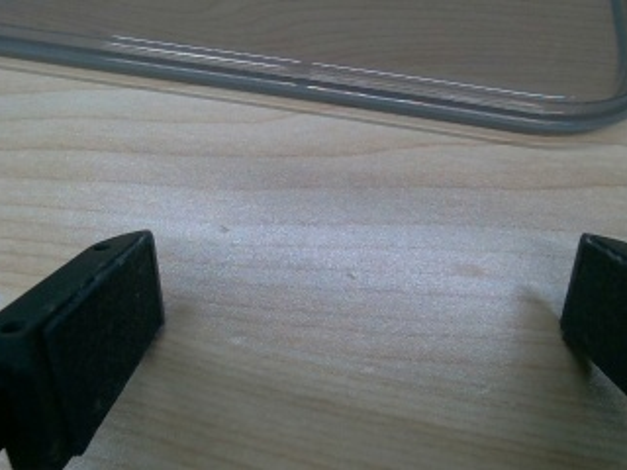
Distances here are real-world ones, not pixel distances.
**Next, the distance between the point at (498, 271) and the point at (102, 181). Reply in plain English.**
4.1 in

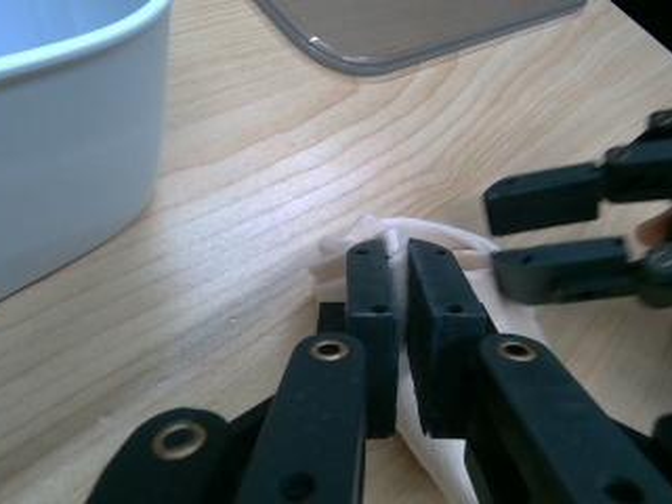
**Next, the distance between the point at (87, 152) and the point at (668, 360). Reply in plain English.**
9.5 in

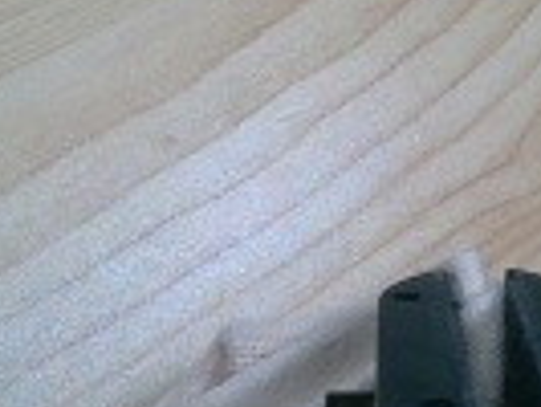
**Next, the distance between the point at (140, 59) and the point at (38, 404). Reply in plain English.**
2.7 in

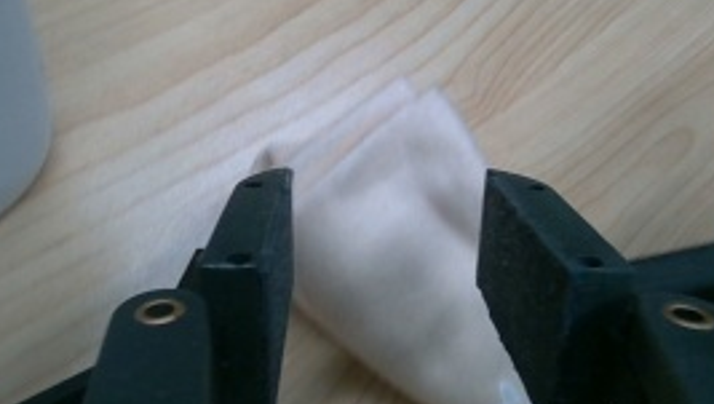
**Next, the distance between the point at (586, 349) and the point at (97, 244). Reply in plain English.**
4.4 in

